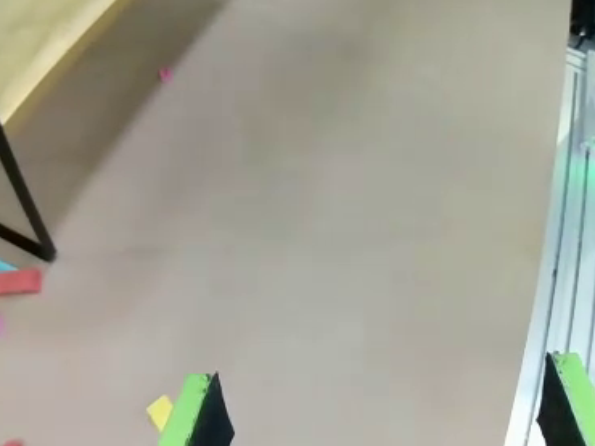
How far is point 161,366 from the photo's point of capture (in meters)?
0.429

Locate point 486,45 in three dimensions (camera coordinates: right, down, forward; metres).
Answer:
(0.229, -0.217, 0.667)

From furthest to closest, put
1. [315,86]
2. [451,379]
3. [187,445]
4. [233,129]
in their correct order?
[315,86], [233,129], [451,379], [187,445]

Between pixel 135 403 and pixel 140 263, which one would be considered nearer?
pixel 135 403

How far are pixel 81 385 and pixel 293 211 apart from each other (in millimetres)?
232

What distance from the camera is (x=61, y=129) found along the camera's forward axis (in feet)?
1.752

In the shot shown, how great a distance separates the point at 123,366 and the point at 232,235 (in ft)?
0.470

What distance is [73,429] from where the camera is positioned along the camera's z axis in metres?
0.395

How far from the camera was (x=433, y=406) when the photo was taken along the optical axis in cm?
43.4

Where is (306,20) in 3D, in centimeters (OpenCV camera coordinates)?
(0.8, -23.4, 65.0)

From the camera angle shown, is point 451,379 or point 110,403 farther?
point 451,379

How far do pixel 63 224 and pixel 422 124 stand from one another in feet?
1.185

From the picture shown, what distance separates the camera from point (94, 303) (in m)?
0.449

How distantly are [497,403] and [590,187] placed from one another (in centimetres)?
45.0

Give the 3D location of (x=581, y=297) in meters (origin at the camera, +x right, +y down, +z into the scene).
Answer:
(0.350, 0.094, 0.662)

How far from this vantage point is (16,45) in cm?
36.5

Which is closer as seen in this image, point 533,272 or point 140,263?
point 140,263

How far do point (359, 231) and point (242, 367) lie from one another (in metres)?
0.159

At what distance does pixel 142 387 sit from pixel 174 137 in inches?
9.33

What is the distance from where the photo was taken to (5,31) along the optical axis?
1.220ft

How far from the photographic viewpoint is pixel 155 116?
1.815ft

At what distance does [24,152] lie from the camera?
515 millimetres

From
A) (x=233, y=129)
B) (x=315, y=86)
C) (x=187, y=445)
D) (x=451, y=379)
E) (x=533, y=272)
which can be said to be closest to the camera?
(x=187, y=445)
